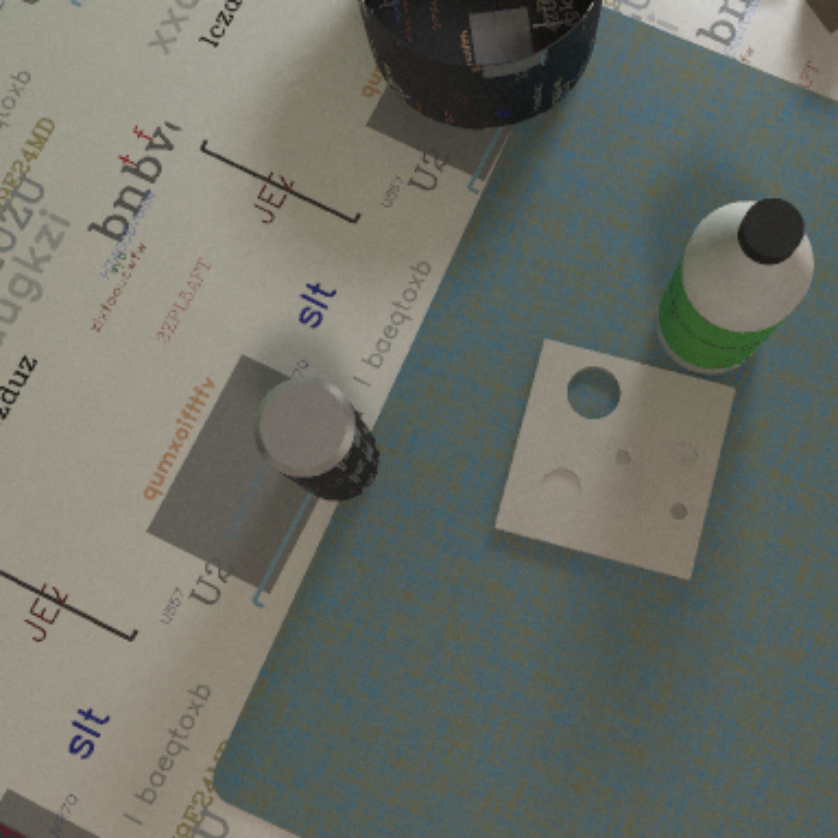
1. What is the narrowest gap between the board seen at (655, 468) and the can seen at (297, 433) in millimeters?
79
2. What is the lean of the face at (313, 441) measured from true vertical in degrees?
90
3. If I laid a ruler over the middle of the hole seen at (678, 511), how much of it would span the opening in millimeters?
10
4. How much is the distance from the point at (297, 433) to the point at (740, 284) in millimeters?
240
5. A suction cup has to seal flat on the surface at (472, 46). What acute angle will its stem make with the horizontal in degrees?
90
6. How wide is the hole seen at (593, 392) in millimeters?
34
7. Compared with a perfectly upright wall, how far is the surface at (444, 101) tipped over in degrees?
1
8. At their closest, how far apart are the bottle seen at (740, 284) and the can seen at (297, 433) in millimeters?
191
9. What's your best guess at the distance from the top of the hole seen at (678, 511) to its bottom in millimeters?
6
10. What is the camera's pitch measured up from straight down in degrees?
10
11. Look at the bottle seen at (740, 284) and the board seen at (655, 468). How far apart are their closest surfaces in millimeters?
5
